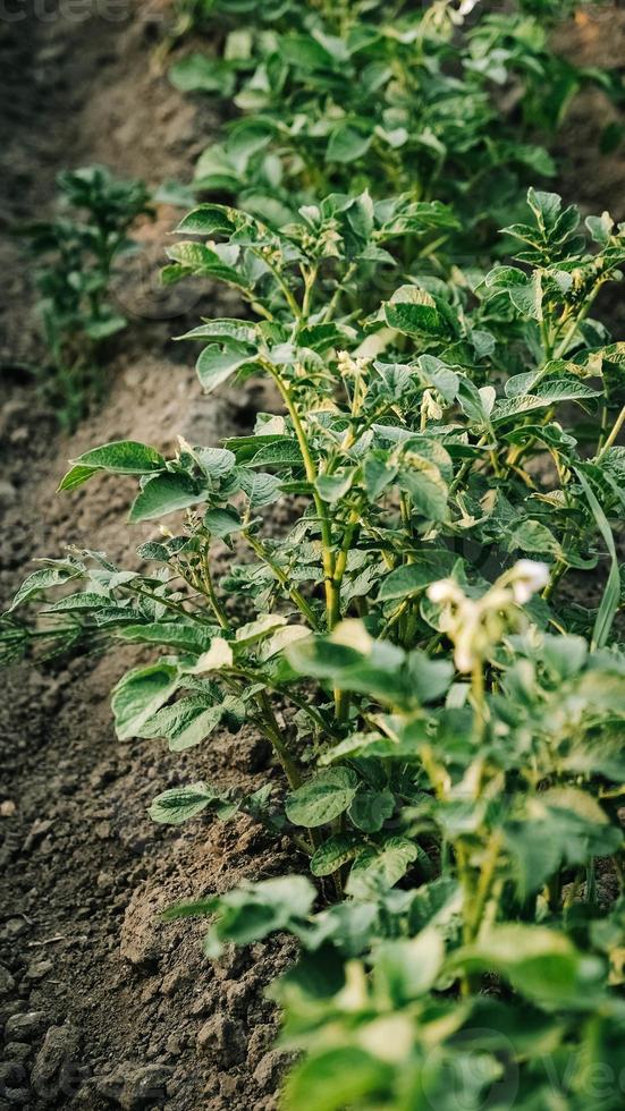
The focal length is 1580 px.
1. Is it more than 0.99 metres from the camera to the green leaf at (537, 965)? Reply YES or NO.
NO
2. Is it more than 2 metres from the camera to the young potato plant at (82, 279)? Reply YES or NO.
NO
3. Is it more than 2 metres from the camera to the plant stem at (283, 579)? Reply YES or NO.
NO
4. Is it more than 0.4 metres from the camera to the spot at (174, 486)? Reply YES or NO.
YES
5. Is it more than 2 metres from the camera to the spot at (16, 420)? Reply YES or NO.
NO
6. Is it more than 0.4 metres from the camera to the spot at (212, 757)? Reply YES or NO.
YES
